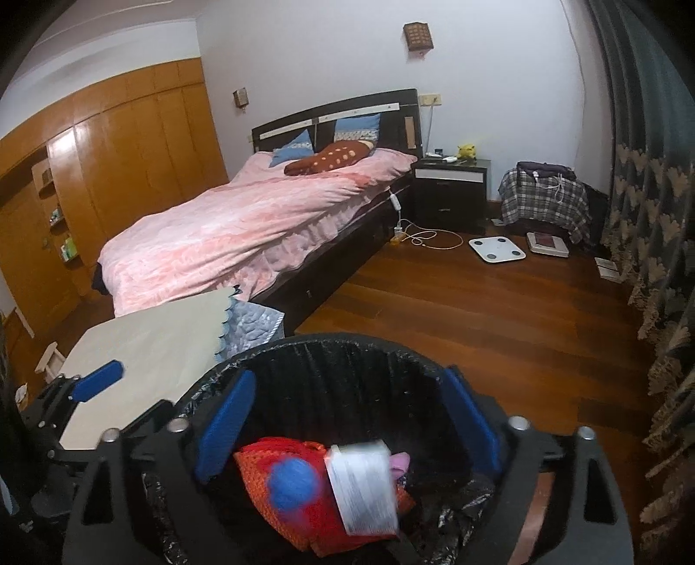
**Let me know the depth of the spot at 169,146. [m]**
About 2.42 m.

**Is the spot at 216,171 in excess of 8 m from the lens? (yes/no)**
No

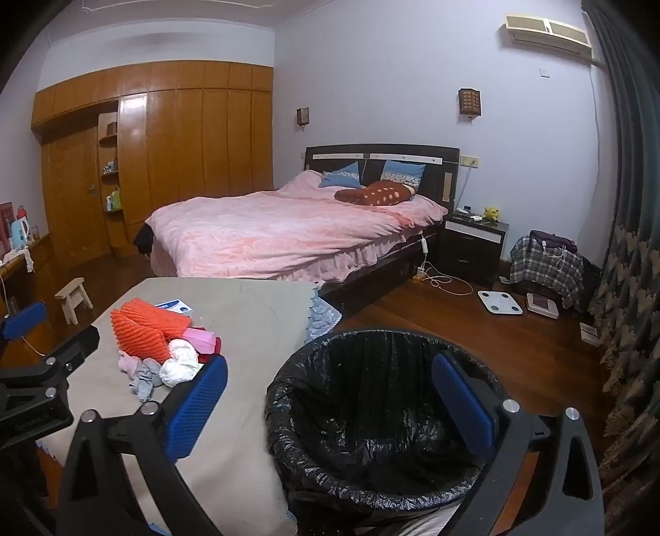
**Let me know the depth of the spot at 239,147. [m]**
About 3.13 m.

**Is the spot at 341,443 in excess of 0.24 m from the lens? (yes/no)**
Yes

